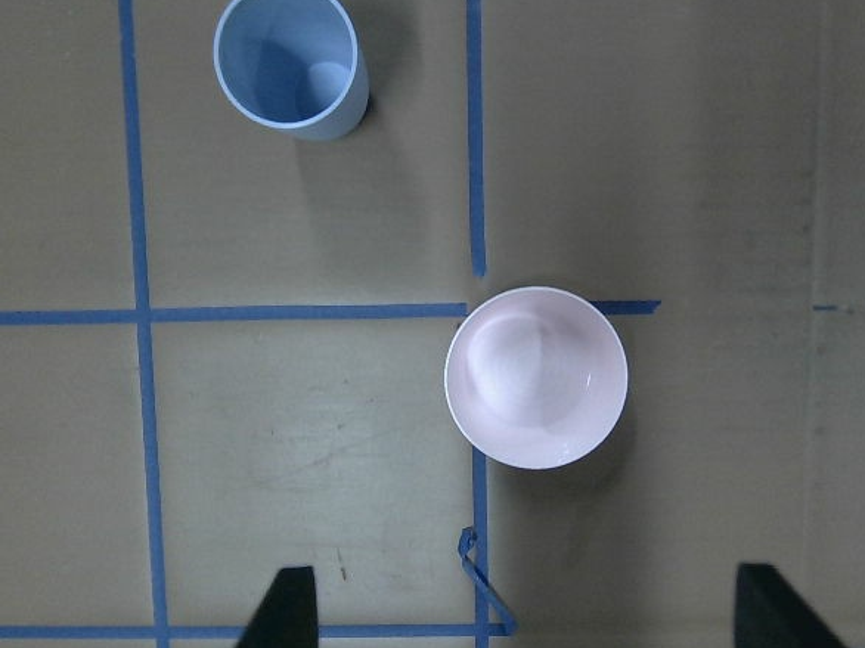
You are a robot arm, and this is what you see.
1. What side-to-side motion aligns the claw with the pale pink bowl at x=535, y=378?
2.9 centimetres to the right
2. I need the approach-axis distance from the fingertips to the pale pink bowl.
~32.4 centimetres
